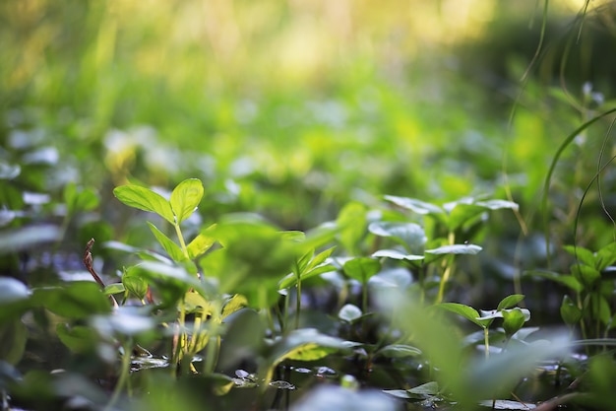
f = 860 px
Input: Compute the depth of the green leaf at (305, 346) in camera coordinates. Use metres. Digits only.
Output: 0.525
Input: am i right that the sunlit leaf at (145, 200) is further from camera than the shaded leaf at (414, 205)
Output: No
Input: At what distance from the camera does the spot at pixel (168, 288) appear, in metres? Digits only.
Output: 0.489
